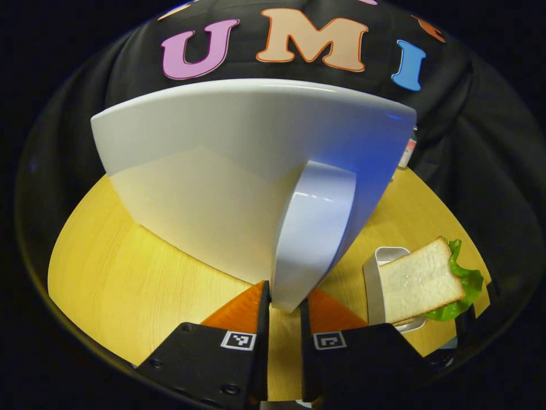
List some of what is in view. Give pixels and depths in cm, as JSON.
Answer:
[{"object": "microwave door", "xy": [240, 171], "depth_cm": 9.3}]

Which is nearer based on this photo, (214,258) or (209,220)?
(209,220)

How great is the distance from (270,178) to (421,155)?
845mm

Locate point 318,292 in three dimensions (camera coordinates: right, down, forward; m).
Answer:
(0.031, 0.070, 0.111)

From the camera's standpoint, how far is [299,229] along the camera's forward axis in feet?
0.210

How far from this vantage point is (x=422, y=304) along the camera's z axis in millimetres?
121

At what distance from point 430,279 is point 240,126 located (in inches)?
9.63

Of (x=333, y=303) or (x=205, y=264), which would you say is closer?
(x=333, y=303)

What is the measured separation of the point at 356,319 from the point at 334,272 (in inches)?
6.64

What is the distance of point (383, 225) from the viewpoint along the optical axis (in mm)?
298

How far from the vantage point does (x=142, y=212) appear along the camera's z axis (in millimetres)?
205

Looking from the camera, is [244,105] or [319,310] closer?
[244,105]

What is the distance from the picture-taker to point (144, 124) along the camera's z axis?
0.095 meters

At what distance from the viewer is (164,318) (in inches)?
6.61

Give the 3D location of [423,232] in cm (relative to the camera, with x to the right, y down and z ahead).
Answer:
(31.2, 6.3, 27.9)

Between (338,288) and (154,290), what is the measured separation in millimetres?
268

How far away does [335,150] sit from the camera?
67 mm

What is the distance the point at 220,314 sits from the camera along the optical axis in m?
0.083
